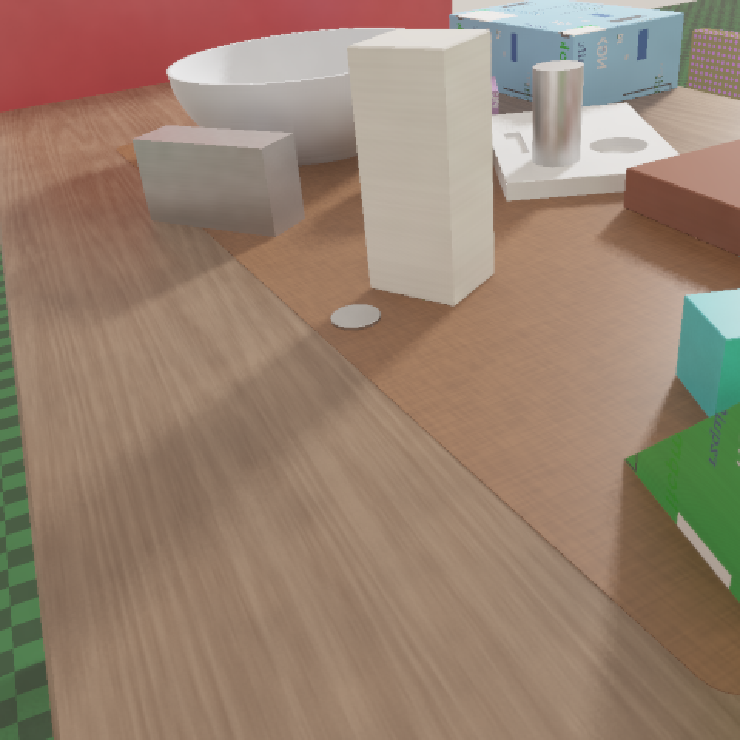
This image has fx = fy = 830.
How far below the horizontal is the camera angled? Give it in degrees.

31

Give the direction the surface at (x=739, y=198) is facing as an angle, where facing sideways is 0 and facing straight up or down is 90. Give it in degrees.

89

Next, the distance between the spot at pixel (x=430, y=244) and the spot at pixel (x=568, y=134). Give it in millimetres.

182

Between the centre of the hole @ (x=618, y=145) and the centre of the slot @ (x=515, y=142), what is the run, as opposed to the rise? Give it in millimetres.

69

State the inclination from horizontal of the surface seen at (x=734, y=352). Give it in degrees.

90

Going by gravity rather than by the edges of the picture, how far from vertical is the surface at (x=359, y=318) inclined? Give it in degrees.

89

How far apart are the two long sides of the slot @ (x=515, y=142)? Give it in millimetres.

12

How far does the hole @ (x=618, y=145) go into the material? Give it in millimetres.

7

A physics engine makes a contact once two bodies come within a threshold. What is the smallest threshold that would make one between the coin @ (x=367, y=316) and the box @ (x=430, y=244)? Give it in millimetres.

18

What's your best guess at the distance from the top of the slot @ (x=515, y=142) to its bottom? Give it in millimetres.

3

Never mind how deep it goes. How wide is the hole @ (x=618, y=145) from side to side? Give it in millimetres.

38

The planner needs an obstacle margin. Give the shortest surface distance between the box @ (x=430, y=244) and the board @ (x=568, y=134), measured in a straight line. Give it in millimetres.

99

